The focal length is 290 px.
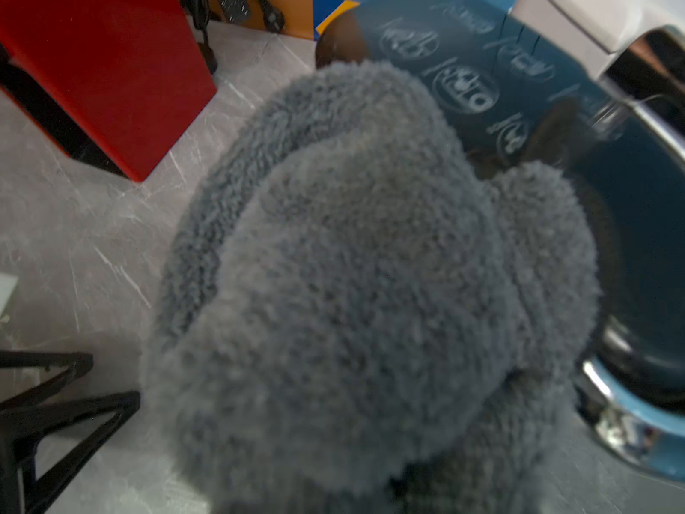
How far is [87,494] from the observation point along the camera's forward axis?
248mm

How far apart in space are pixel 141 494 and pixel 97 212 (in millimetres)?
280

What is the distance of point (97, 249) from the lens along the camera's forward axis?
0.334 m

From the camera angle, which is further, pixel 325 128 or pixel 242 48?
pixel 242 48

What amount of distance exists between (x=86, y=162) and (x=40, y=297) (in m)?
0.165

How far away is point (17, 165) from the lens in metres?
0.376

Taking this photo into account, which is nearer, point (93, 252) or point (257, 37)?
point (93, 252)

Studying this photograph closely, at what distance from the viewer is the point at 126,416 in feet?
0.776

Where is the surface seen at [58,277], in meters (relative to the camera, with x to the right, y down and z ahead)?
(-0.298, 0.020, 0.320)

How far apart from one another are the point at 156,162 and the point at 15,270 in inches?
6.89

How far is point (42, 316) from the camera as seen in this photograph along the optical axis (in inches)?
11.95

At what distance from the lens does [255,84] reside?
452mm

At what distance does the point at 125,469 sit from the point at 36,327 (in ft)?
0.530

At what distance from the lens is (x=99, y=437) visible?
0.217 meters

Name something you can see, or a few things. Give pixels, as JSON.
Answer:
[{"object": "grey fluffy cloth", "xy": [355, 290]}]

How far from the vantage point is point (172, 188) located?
1.206 feet

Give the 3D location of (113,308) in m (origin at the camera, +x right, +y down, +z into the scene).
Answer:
(-0.233, 0.049, 0.308)

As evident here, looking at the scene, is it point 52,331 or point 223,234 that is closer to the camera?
point 223,234
